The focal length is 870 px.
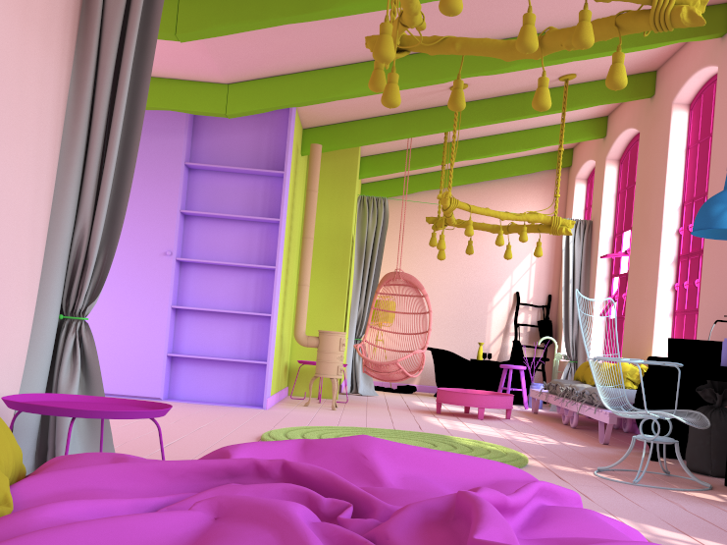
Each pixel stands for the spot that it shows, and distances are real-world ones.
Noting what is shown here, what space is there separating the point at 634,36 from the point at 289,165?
3.50 metres

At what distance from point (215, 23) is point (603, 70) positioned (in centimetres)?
520

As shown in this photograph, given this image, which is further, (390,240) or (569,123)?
(390,240)

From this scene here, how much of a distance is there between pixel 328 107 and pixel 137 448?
196 inches

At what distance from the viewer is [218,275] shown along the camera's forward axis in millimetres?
8842

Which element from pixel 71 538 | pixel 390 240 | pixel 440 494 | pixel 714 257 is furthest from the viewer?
pixel 390 240

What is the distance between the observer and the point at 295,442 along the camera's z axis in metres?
2.39

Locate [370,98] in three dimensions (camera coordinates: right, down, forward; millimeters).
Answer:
(76, -1802, 9184)

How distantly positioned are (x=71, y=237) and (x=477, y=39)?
2.36 m

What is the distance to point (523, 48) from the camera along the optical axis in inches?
152

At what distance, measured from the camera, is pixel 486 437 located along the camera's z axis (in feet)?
24.9

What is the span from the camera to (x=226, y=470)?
6.75ft

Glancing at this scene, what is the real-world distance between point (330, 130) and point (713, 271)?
14.7 ft

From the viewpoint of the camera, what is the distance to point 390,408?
10.0 metres

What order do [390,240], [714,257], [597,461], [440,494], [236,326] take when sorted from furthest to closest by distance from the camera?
1. [390,240]
2. [236,326]
3. [714,257]
4. [597,461]
5. [440,494]

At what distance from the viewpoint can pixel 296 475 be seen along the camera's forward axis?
2.04 m

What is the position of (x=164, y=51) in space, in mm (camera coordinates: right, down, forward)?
(-1593, -1765, 7175)

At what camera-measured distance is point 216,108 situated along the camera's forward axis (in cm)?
792

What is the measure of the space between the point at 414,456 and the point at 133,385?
656cm

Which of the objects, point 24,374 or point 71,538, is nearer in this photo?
point 71,538

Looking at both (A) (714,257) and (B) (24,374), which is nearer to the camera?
(B) (24,374)

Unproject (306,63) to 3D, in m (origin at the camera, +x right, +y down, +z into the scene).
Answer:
(-0.49, -1.82, 7.74)

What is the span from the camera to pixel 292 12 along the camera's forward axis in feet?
19.3
